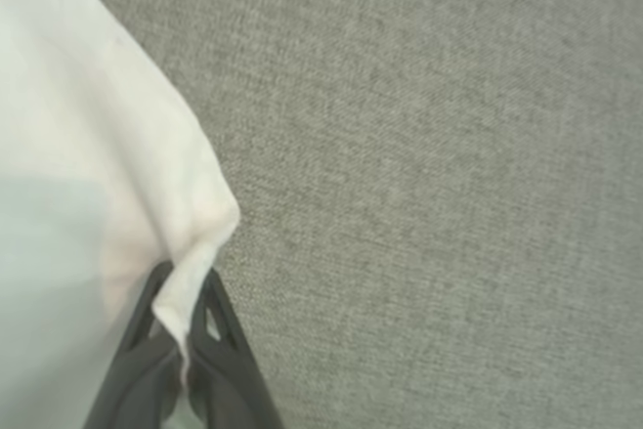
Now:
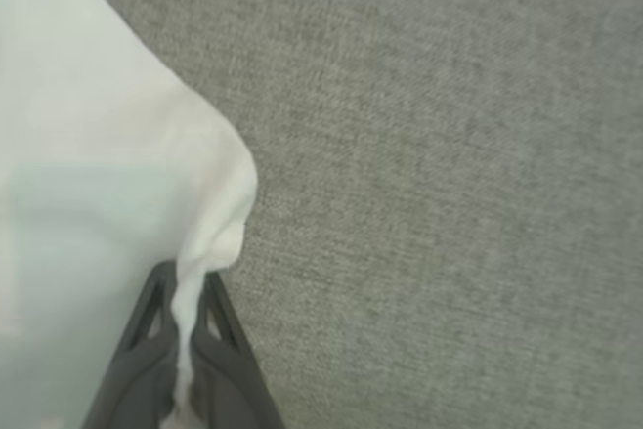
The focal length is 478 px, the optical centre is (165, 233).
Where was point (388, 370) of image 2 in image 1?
[328, 372]
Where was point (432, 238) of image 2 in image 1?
[368, 254]
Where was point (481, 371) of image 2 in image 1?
[406, 373]
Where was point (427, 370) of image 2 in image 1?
[361, 372]
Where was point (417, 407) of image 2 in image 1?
[352, 405]
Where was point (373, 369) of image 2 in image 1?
[315, 371]
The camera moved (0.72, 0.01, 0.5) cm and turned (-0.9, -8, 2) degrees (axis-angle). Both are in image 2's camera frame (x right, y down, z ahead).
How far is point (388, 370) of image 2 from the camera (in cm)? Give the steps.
Same point in image 1: (328, 372)
Lens distortion: small
With the camera's turn undone = (328, 372) rotated by (0.9, 8, -2) degrees = (411, 365)
Shift in x = 411 - 388 = 23 px
Pixels from centre = 411 - 165 = 246 px
Depth = (focal length × move right - pixels from centre × move ahead) / shift = (478 × 0.72 - 246 × 0.5) / 23 = (344.16 - 123) / 23 = 221.16 / 23 = 9.6 cm
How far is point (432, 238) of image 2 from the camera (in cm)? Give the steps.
Same point in image 1: (368, 254)
Lens distortion: small
With the camera's turn undone = (368, 254) rotated by (0.9, 8, -2) degrees = (453, 239)
Shift in x = 453 - 432 = 21 px
Pixels from centre = 453 - 165 = 288 px
Depth = (focal length × move right - pixels from centre × move ahead) / shift = (478 × 0.72 - 288 × 0.5) / 21 = (344.16 - 144) / 21 = 200.16 / 21 = 9.5 cm
